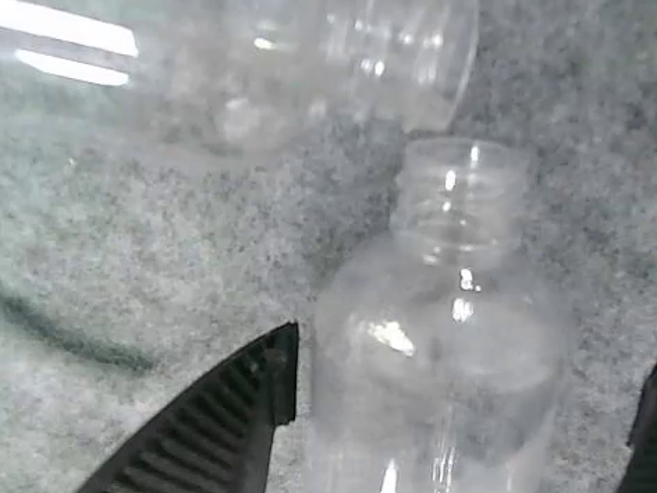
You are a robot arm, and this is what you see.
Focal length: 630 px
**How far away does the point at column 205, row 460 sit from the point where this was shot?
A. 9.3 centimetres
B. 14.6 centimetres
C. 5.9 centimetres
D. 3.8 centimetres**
A

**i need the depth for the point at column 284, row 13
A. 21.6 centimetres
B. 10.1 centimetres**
B

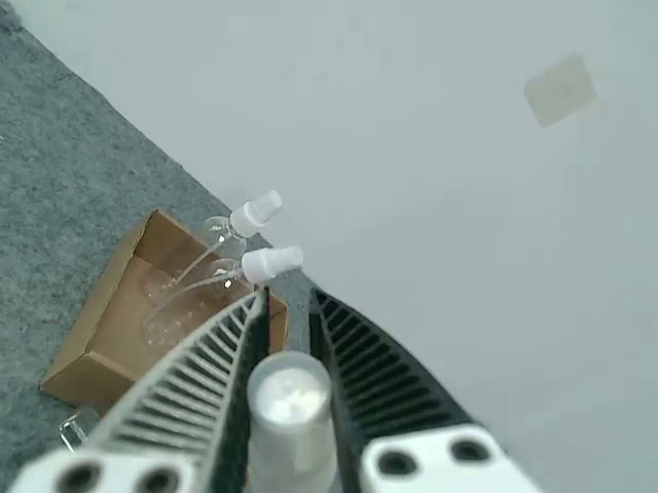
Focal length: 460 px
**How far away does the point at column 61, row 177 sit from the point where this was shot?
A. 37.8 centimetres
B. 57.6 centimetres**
A

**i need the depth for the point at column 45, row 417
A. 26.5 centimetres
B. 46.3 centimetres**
A

